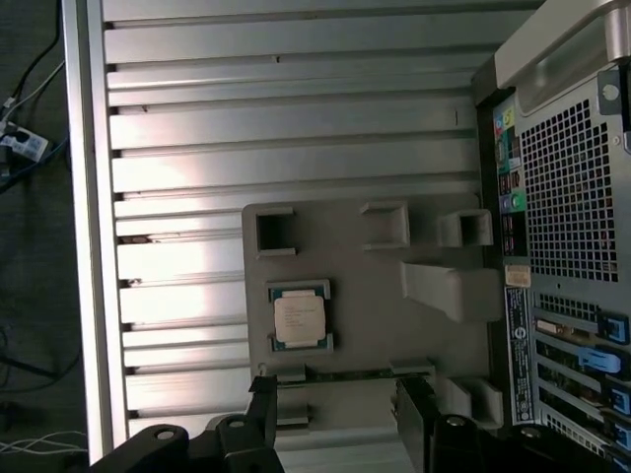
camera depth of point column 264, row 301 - 34.5 centimetres
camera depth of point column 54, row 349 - 115.3 centimetres
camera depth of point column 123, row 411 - 35.1 centimetres
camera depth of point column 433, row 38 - 36.2 centimetres
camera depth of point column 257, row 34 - 35.9 centimetres
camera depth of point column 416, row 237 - 35.3 centimetres
